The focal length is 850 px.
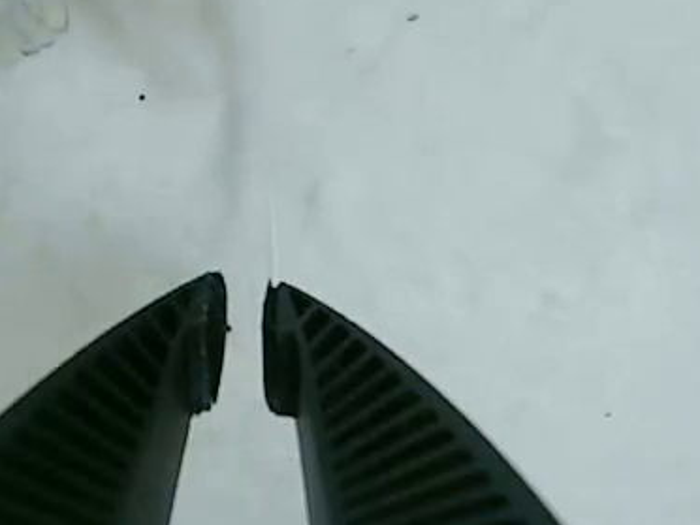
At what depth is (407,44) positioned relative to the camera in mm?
162

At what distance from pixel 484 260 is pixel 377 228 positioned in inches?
0.97

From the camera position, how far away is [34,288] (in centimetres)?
19.3

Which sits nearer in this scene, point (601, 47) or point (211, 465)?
point (601, 47)

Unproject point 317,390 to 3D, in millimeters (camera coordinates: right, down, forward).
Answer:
(-4, 17, 113)

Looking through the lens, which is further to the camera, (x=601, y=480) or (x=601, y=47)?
(x=601, y=480)

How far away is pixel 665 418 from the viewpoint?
8.32 inches

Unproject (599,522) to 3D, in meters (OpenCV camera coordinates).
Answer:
(0.064, 0.067, 0.230)

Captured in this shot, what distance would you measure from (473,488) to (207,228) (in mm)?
104

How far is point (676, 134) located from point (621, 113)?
1.2 cm

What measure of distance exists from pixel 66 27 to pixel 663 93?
0.117m

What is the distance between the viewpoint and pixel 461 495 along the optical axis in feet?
0.310

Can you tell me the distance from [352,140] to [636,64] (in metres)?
0.056

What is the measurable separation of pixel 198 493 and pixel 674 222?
137mm

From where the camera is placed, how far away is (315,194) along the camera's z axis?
180mm

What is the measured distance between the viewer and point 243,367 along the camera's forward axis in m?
0.206

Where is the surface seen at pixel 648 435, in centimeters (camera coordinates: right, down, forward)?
(7.2, 4.2, 21.4)

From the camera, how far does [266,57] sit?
164 mm

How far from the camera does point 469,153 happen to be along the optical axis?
175 mm

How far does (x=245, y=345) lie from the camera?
202mm
